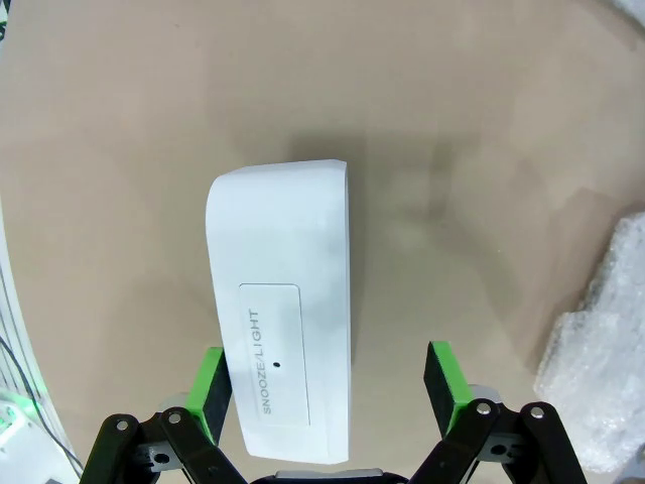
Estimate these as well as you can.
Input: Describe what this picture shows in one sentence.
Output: A white device with a SNOOZE/LIGHT button lies on a beige surface in front of a black and green gripper, with bubble wrap off to the right.
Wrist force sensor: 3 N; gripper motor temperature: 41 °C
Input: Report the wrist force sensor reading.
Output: 3 N
Input: Say the depth of point x=554, y=158. (in centimetres) Number only.
Output: 17.2
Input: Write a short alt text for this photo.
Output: White device between open gripper fingers
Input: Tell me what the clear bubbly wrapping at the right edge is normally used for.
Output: It is normally used to cushion and protect items during shipping or storage.
Input: hey which is further back, point x=142, y=165 or the bare clock at pixel x=281, y=323
Output: point x=142, y=165
